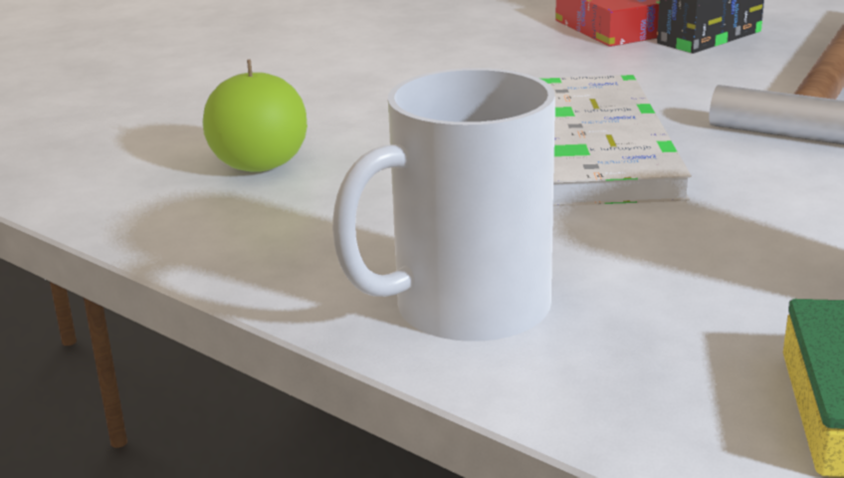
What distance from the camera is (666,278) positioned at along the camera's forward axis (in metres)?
0.582

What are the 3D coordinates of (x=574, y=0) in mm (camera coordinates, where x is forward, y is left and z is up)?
(953, -124, 194)

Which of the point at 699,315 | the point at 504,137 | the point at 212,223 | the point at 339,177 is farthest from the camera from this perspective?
the point at 339,177

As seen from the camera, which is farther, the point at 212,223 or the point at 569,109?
the point at 569,109

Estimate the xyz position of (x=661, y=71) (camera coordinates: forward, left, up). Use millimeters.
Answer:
(865, -177, 124)

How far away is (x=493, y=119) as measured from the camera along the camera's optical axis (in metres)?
0.560

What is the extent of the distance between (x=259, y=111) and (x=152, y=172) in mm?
89

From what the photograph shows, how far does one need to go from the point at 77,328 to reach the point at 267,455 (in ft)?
2.021

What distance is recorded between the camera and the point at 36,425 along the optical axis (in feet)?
6.733

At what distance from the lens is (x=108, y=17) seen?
1047 millimetres

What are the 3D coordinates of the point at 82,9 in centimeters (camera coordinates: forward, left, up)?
(107.4, 31.2, 21.1)

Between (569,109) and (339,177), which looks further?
(569,109)

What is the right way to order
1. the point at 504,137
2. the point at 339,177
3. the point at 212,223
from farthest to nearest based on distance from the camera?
the point at 339,177 → the point at 212,223 → the point at 504,137

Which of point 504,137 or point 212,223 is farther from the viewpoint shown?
point 212,223

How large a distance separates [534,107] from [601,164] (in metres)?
0.143

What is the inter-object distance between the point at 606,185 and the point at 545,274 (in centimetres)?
13.4

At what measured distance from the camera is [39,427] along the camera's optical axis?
2.047 meters

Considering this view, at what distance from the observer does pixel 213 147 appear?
2.304ft

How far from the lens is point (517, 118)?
0.493m

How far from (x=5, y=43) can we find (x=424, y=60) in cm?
36.2

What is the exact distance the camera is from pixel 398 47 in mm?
939

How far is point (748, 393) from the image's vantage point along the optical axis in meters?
0.490

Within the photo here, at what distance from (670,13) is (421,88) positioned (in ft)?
1.371
